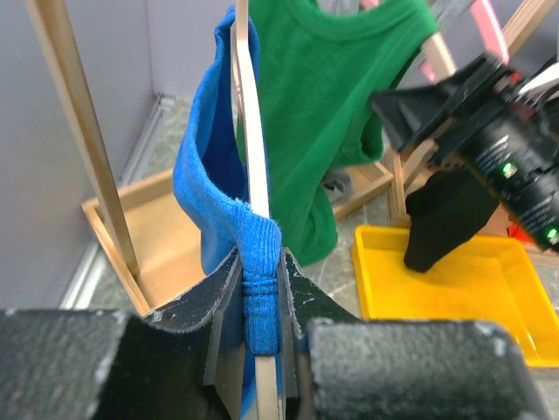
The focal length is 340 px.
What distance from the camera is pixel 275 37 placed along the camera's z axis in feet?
1.39

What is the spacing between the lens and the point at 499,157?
275mm

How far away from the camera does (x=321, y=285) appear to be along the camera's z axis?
62.4 cm

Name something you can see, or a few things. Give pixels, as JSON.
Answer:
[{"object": "wooden hanger", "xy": [251, 131]}]

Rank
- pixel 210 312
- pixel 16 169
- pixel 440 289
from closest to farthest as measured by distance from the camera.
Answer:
pixel 210 312 < pixel 16 169 < pixel 440 289

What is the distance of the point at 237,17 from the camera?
0.616 feet

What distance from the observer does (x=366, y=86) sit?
0.36 meters

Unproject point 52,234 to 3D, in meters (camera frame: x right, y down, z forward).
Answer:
(-0.323, 0.033, 0.486)

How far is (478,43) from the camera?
2.069ft

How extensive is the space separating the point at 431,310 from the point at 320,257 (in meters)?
0.23

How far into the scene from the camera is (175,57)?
30.04 inches

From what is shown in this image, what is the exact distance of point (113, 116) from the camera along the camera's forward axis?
60.7cm

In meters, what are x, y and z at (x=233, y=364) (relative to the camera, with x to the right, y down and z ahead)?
(-0.012, 0.042, 0.093)

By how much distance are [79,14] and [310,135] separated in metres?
0.34

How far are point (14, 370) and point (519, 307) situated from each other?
841 millimetres

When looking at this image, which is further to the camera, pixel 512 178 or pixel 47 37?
pixel 512 178

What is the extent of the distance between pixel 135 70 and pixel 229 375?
725 mm

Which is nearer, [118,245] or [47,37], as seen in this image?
[47,37]
